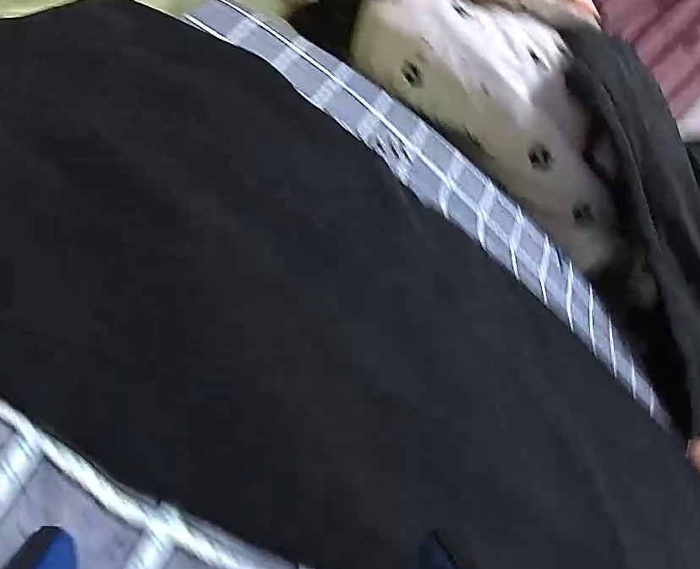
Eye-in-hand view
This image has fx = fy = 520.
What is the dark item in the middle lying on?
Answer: It is lying on a grey checked cloth with white lines.
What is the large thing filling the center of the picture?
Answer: A piece of black fabric
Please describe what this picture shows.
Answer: A large piece of black fabric is spread over a grey and white checked cloth, with a pale cloth with dark spots and another dark cloth at the upper right, and blue tips at the bottom edge.
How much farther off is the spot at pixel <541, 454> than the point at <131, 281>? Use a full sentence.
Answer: Relative to the camera, the spot at pixel <541, 454> is deeper than the point at <131, 281> by 7.5cm.
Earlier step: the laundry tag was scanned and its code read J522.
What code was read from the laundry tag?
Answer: J522
